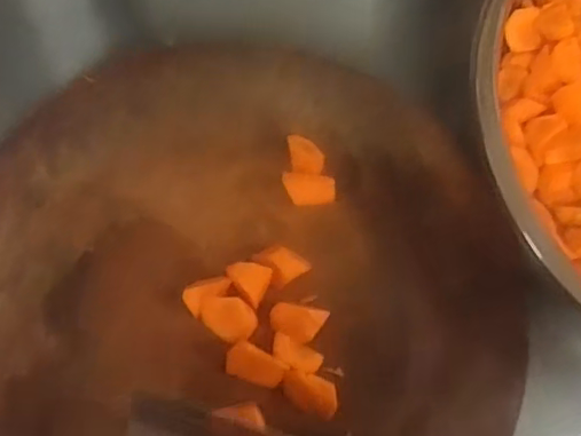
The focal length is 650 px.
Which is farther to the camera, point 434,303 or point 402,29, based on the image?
point 402,29

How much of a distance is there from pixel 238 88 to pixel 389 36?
26.7 cm

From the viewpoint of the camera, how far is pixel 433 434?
0.51 m

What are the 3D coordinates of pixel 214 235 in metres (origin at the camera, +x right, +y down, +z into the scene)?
(-0.064, 0.015, 0.555)

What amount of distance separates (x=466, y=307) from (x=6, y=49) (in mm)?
533

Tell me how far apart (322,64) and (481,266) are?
22.7cm

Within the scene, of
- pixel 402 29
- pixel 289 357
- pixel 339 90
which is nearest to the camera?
pixel 289 357

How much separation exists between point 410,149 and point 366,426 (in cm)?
23.8

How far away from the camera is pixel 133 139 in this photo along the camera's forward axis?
575mm

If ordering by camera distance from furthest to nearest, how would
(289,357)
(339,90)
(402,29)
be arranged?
(402,29) → (339,90) → (289,357)

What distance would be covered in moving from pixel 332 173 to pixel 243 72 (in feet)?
0.41

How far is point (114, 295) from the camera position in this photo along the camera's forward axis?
1.767ft

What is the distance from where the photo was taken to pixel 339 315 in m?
0.54

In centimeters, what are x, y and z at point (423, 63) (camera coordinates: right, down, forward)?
(15.8, -18.4, 77.7)

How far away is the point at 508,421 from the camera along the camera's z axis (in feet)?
1.69

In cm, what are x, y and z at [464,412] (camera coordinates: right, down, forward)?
(13.8, 15.4, 51.7)

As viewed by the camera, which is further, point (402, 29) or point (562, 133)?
point (402, 29)

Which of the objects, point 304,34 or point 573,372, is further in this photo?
point 304,34

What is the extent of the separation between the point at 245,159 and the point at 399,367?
21.8 cm

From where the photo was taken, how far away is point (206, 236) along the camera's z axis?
0.56 metres

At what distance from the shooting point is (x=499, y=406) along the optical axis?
516mm

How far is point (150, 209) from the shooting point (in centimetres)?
56.0

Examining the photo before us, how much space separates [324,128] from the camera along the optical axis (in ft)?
1.89
